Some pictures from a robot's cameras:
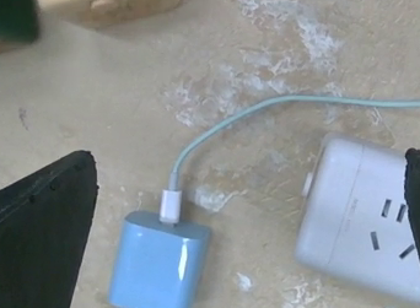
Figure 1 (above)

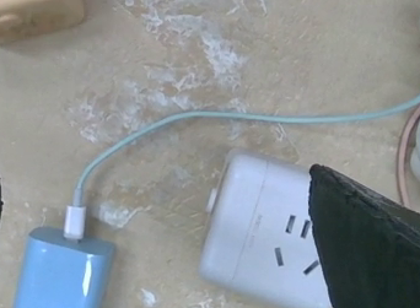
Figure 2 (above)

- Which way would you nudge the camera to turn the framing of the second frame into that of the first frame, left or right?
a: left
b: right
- a
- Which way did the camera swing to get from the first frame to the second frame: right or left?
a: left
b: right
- b
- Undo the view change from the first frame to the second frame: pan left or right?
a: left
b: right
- a
